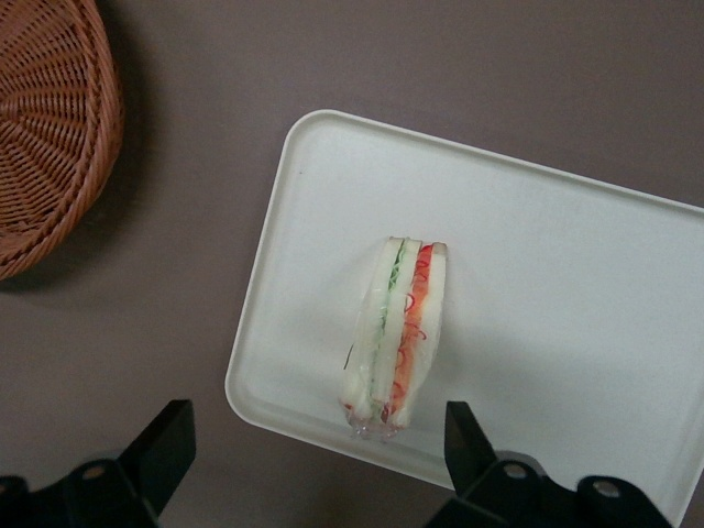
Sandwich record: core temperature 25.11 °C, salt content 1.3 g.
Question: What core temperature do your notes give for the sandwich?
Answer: 25.11 °C

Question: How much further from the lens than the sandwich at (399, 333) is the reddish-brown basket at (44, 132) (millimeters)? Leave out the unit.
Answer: 61

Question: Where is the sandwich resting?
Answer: The sandwich is on the tray.

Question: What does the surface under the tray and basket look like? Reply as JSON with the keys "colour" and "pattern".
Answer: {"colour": "greyish brown", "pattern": "plain"}

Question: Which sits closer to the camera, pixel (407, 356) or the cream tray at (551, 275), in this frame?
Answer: pixel (407, 356)

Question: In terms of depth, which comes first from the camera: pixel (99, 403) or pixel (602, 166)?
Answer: pixel (602, 166)

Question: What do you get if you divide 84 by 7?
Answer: Dividing 84 by 7 gives 12.

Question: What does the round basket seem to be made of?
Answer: Woven wicker or rattan

